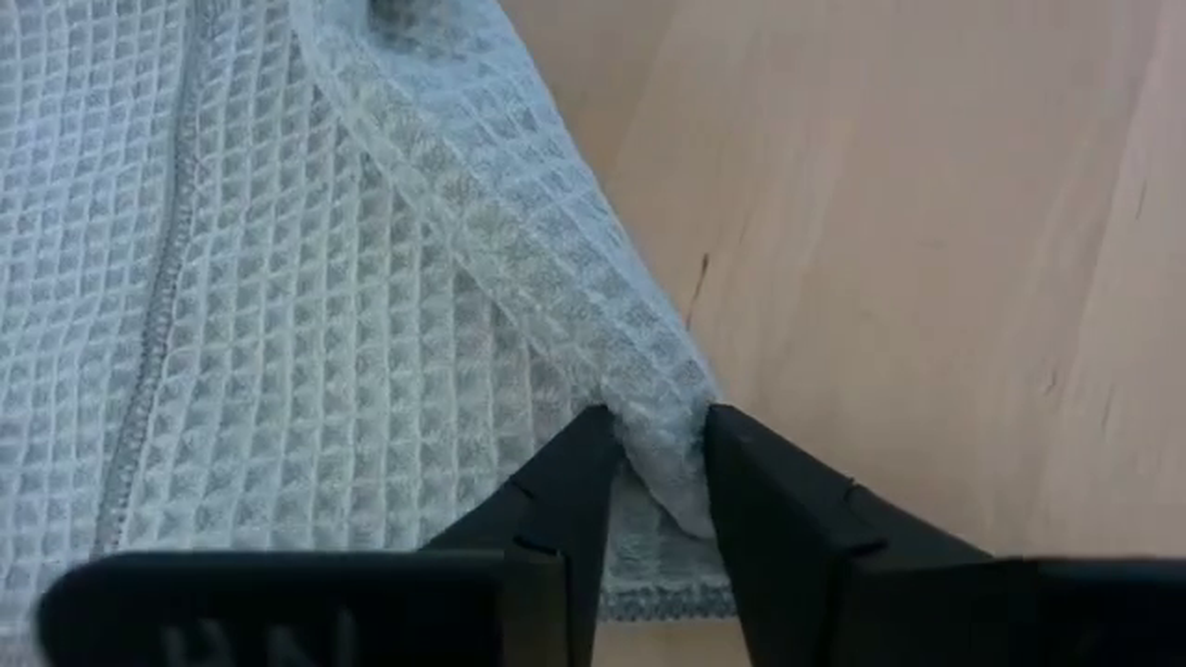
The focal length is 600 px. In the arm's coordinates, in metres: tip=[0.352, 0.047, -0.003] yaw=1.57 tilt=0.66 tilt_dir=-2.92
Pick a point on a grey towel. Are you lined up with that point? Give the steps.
Grey towel: at (371, 334)
Going straight down, the gripper lands at: (653, 443)
Gap right in the image ≈ -0.058 m
Gap up in the image ≈ 0.023 m
Image right, in the arm's axes = (cos(yaw), sin(yaw)) = (cos(1.57), sin(1.57)) = (0.001, 1.000)
Image up, in the arm's axes = (-sin(yaw), cos(yaw)) = (-1.000, 0.001)
Move = gap right × image right + gap up × image up = -0.058 × (0.001, 1.000) + 0.023 × (-1.000, 0.001) = (-0.023, -0.058) m
Target = tip + move = (0.352, 0.047) + (-0.023, -0.058) = (0.329, -0.011) m
Distance to move = √((-0.023)² + (-0.058)²) = 0.062 m
Lined up (within 0.02 m)? 0.062 ≥ 0.02, so no
